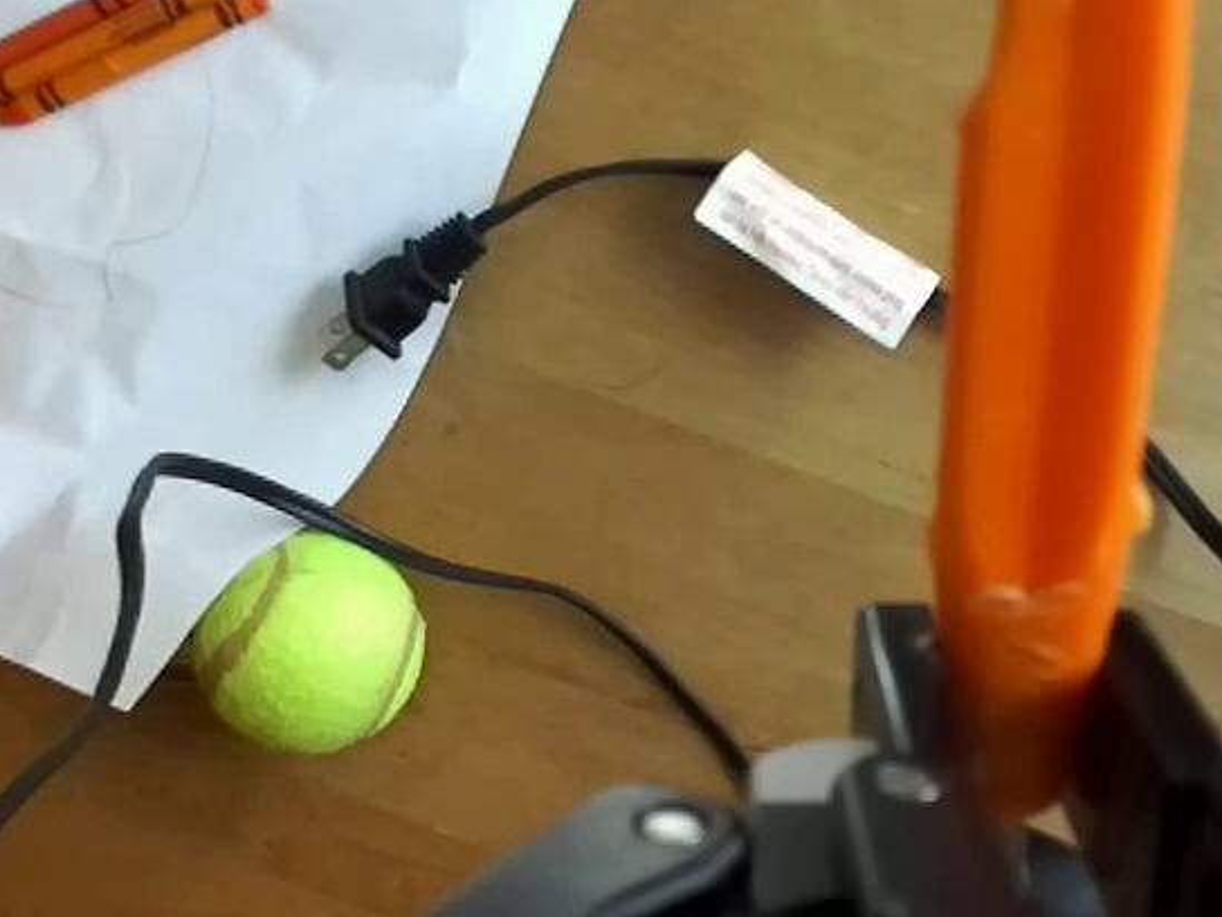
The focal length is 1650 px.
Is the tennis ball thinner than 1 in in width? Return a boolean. False
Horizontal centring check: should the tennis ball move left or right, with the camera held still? Right
